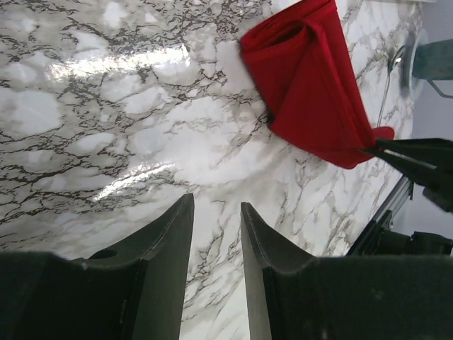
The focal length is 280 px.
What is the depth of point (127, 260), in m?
0.072
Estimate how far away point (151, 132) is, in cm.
18.4
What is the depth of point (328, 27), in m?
0.210
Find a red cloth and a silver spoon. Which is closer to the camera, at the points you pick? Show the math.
Red cloth: at (294, 53), depth ~ 21.8 cm
Silver spoon: at (397, 58), depth ~ 51.0 cm
Depths: 21.8 < 51.0
Closer to the camera: red cloth
